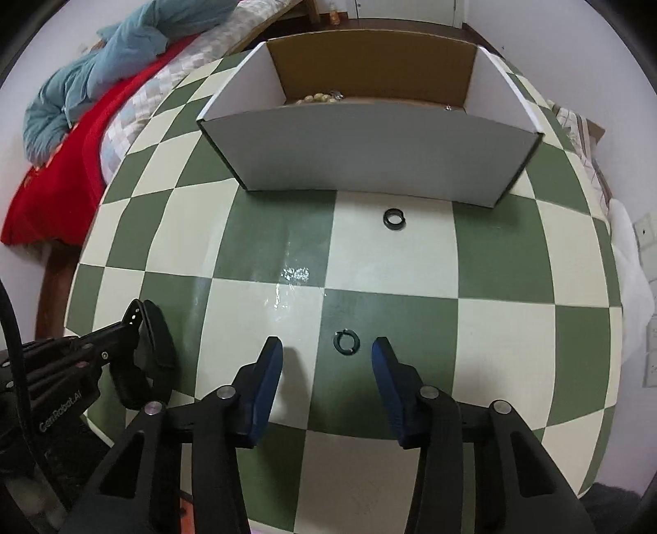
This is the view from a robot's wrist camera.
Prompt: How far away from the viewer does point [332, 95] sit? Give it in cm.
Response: ~18.7 cm

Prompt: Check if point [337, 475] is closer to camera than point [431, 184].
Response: yes

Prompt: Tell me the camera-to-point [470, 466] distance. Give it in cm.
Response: ~9.8 cm

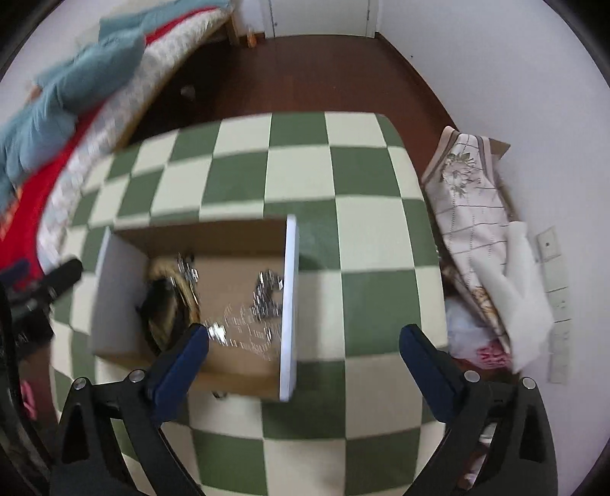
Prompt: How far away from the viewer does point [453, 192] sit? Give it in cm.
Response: ~47.8 cm

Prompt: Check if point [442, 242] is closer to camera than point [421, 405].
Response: no

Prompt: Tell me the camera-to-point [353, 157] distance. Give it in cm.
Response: ~26.0 cm

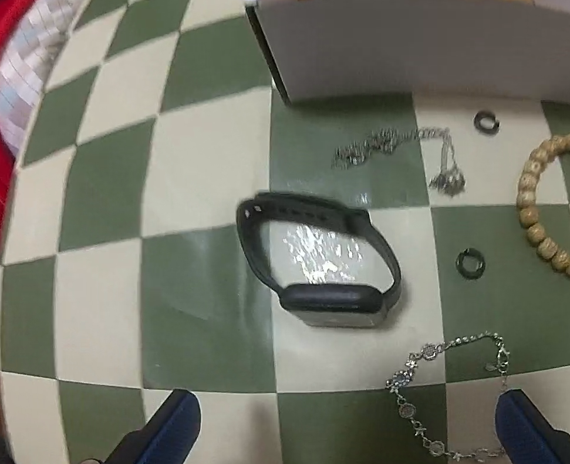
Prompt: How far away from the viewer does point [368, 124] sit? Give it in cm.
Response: ~17.5 cm

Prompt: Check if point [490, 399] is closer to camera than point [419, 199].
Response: yes

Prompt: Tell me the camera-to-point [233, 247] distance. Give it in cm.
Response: ~17.4 cm

